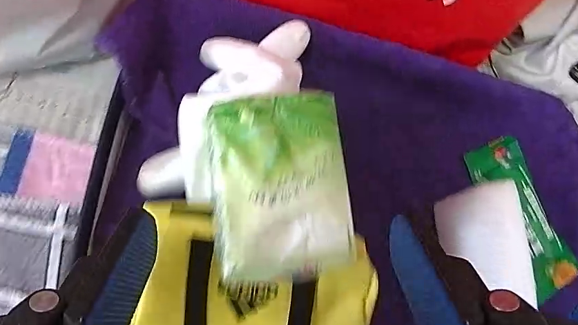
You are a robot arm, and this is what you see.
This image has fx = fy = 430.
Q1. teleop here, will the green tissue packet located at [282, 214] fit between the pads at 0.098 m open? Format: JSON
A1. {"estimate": true}

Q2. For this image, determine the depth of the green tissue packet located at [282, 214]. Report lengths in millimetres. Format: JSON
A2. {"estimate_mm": 162}

